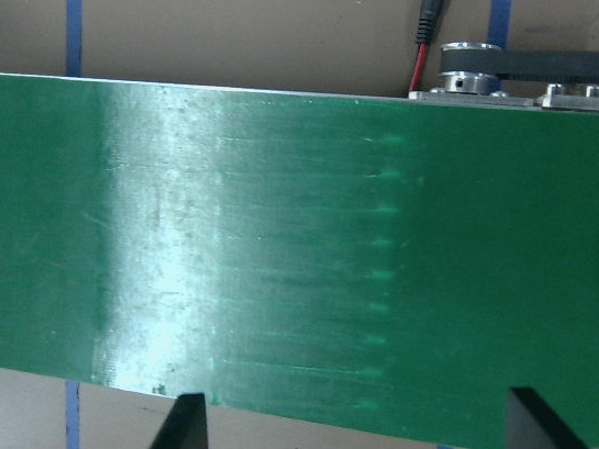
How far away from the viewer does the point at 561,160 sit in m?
0.200

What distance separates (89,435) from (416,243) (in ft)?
0.894

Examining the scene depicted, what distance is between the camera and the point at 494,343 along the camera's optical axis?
21.8 centimetres

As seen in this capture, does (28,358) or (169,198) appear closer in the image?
(169,198)

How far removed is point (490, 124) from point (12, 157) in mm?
224

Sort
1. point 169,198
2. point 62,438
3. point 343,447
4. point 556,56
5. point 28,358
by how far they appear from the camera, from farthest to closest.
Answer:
point 62,438
point 343,447
point 28,358
point 169,198
point 556,56

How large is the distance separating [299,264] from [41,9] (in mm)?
227

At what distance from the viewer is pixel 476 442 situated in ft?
0.741

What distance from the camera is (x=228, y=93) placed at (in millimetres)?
224

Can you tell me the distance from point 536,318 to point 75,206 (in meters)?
0.218

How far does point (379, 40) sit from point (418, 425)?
19.5 centimetres

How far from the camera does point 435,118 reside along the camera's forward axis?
0.679 ft

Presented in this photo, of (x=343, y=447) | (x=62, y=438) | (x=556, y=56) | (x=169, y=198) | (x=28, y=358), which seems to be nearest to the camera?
(x=556, y=56)

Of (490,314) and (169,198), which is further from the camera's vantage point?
(169,198)

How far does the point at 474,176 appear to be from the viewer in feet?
0.682

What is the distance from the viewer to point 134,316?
25.3 cm

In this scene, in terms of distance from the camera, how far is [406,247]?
21.9 centimetres

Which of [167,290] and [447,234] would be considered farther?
[167,290]

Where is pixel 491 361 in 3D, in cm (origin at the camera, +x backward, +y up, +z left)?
(-21.9, -6.0, -8.4)

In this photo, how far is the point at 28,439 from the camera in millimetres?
366

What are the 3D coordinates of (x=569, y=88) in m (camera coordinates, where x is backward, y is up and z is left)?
(-0.209, 0.058, -0.114)

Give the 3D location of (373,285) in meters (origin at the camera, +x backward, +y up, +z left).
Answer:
(-0.225, -0.027, -0.033)

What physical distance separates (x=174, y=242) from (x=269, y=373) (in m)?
0.077
